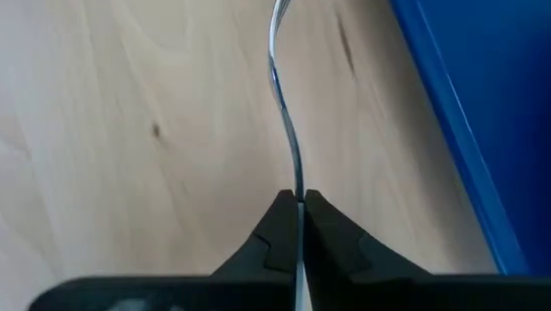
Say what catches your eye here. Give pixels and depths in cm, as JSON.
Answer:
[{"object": "fork", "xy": [296, 157], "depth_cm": 13.1}]

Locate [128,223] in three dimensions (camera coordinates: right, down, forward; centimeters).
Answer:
(-5.6, 2.6, 12.4)

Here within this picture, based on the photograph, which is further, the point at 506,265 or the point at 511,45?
the point at 511,45

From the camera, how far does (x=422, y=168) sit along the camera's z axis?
5.33 inches

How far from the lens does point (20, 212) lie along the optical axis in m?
0.121

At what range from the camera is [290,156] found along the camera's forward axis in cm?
13.1

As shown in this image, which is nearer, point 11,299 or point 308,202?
point 308,202

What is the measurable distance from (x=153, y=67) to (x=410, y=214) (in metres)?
0.120

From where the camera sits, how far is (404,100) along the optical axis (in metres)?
0.137

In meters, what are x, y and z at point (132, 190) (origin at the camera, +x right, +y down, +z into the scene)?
(-0.055, 0.014, 0.125)

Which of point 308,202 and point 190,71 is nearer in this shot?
point 308,202

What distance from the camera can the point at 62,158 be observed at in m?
0.124

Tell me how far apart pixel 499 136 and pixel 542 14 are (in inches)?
2.30

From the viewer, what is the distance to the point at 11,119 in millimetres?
123

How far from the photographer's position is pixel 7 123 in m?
0.123

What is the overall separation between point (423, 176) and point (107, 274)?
13.0cm

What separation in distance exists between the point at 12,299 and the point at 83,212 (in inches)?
1.56

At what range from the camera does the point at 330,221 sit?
0.260 ft
